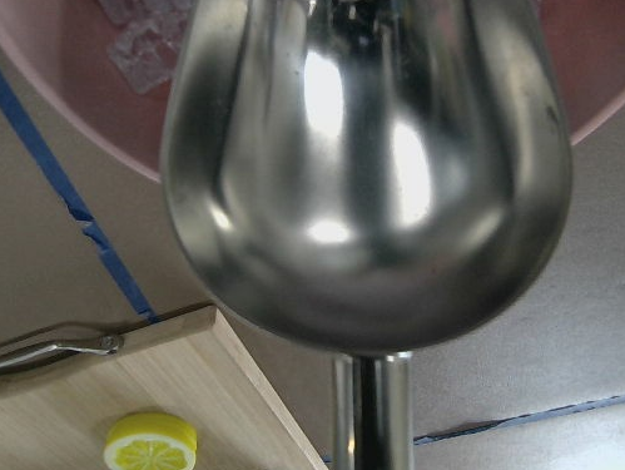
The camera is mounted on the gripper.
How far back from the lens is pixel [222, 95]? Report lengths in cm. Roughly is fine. The camera is 12 centimetres from pixel [222, 95].
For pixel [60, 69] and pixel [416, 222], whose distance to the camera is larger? Pixel [60, 69] is the farther one.
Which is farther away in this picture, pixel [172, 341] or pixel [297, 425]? Pixel [297, 425] is farther.
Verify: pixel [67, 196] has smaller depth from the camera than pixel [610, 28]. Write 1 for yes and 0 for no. 0
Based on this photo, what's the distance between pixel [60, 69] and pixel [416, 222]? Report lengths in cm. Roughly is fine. Somewhere around 11 centimetres.
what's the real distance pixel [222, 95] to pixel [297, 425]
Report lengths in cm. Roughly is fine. About 36 centimetres, straight-line.
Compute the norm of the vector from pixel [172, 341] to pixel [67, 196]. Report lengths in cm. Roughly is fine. About 11 centimetres.
